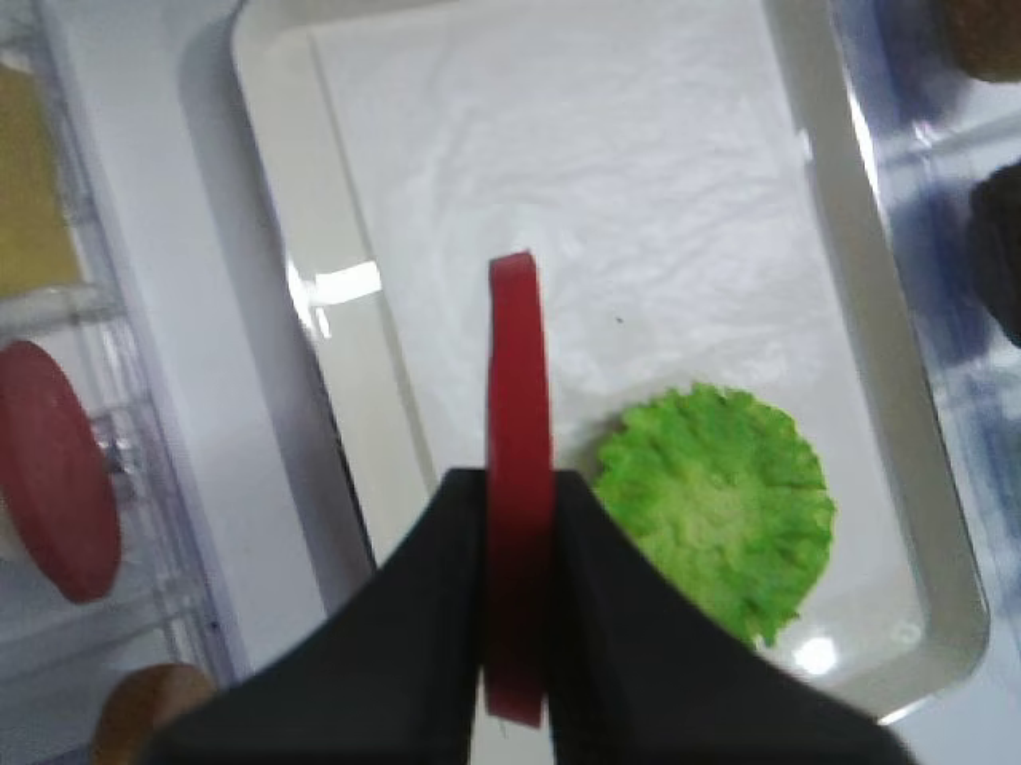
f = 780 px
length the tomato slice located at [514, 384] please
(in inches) 2.7 in
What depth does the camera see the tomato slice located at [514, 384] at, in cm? 10.9 cm
